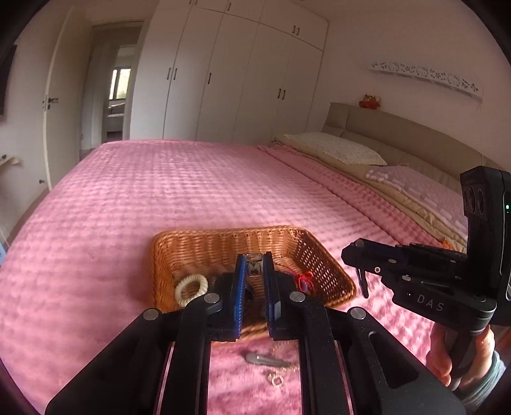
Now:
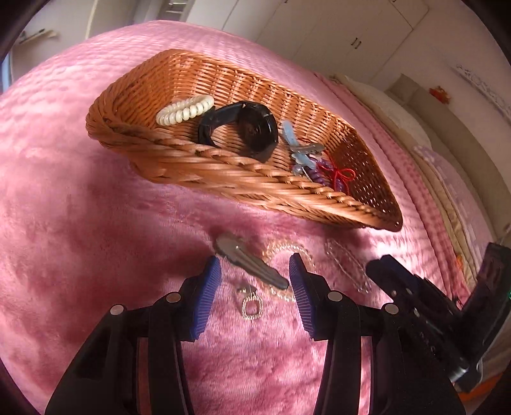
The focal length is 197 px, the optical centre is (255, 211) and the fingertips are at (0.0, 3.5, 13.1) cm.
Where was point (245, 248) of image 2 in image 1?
[262, 355]
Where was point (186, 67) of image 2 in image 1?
[170, 245]
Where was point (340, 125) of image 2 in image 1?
[293, 232]
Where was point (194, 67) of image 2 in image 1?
[175, 243]
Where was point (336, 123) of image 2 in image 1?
[289, 232]
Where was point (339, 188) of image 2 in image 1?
[305, 287]
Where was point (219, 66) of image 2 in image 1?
[192, 237]
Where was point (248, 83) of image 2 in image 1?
[217, 240]
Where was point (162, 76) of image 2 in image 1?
[161, 265]
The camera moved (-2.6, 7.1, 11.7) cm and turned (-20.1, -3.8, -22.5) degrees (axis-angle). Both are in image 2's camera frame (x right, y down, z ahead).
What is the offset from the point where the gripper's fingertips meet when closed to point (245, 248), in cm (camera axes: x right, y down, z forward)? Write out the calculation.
In image 1: (262, 355)
Lens distortion: too large to triangulate
Depth ≈ 12.9 cm
Right of the camera = (x - centre x) · depth / focal length = (245 - 255) · 12.9 / 197 = -0.7 cm
Down from the camera = (y - centre y) · depth / focal length = (248 - 211) · 12.9 / 197 = 2.4 cm
Offset = (right, down, depth) - fingertips = (-0.7, 2.4, 12.9) - (0.0, 3.5, 13.1) = (-0.7, -1.1, -0.2) cm
Between the fingers? maybe
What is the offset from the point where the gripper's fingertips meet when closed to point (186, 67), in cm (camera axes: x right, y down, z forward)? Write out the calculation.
In image 1: (170, 245)
Lens distortion: too large to triangulate
Depth ≈ 17.5 cm
Right of the camera ≈ -8.1 cm
Down from the camera ≈ -16.9 cm
Offset = (right, down, depth) - fingertips = (-8.1, -16.9, 17.5) - (0.0, 3.5, 13.1) = (-8.1, -20.4, 4.4) cm
Between the fingers? no
